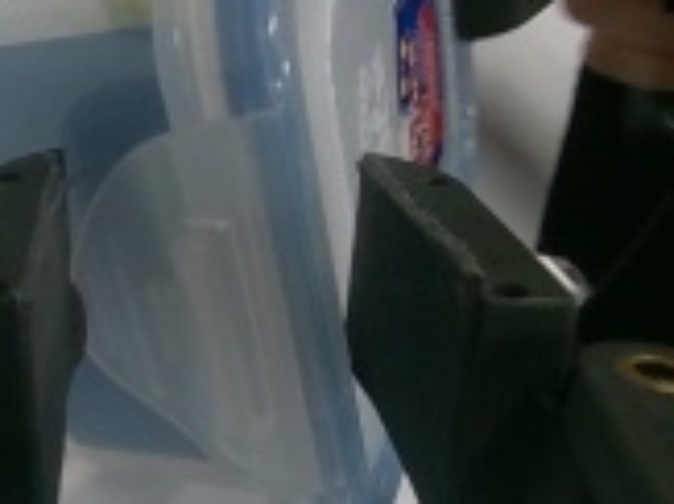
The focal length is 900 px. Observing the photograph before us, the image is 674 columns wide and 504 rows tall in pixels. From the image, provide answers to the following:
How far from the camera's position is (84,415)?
0.454 ft

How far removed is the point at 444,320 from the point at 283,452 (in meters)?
0.047

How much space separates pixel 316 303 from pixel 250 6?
0.120ft

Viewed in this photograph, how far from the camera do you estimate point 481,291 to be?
8.1cm

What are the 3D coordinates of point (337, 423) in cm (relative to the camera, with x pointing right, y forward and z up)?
(0.0, 12.0, -2.3)

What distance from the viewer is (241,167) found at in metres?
0.105

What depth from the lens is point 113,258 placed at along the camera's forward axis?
12.6cm

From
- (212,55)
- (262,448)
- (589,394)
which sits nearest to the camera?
(589,394)

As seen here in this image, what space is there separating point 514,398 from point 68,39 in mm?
72

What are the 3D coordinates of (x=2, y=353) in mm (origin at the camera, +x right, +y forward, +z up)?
(-30, 77, -9)

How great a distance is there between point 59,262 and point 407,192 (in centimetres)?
4.0

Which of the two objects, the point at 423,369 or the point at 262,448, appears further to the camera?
the point at 262,448

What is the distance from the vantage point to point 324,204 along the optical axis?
0.114m

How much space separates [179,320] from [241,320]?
0.039 ft

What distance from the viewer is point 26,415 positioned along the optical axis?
0.078m

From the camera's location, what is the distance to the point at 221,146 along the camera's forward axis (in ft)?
0.346

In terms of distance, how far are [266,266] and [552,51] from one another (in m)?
0.386

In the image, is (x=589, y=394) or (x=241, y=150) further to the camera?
(x=241, y=150)

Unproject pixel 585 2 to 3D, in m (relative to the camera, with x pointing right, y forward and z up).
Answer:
(0.067, 0.269, 0.070)

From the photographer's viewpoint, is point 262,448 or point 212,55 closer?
point 212,55

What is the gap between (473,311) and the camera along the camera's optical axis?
0.268 ft

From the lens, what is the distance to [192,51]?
102 mm

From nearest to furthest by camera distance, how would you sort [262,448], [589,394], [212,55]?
[589,394] < [212,55] < [262,448]
